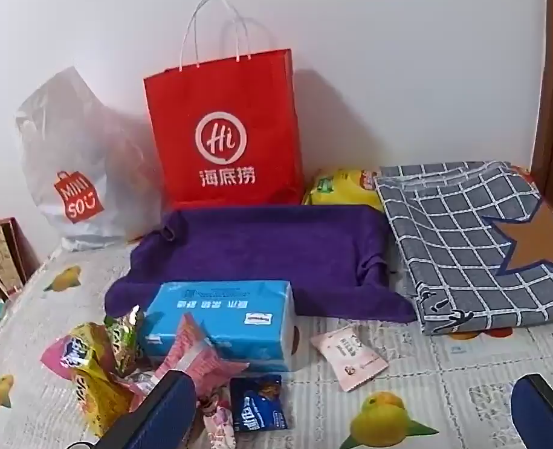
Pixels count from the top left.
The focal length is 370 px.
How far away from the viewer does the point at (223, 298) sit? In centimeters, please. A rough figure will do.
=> around 38 centimeters
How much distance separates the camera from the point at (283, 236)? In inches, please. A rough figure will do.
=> around 22 inches
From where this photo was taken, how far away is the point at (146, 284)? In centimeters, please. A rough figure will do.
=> around 46 centimeters
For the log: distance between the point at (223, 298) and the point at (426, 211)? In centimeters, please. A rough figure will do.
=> around 33 centimeters
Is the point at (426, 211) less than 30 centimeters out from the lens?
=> no
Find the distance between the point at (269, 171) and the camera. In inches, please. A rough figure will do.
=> around 23 inches
